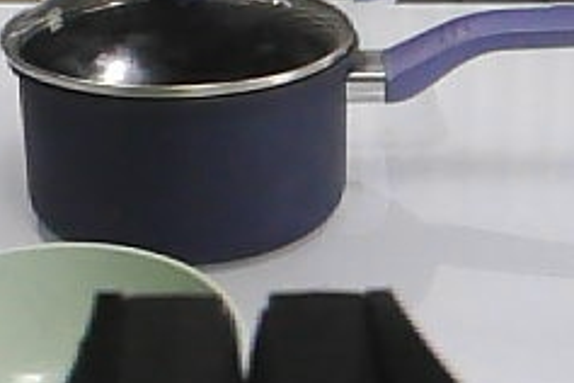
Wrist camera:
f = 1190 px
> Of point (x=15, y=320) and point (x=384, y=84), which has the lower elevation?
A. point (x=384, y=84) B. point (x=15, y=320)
B. point (x=15, y=320)
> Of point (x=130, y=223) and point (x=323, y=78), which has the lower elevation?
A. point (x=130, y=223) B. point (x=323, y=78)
A. point (x=130, y=223)
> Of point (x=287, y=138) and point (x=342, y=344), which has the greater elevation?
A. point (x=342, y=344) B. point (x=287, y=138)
A. point (x=342, y=344)
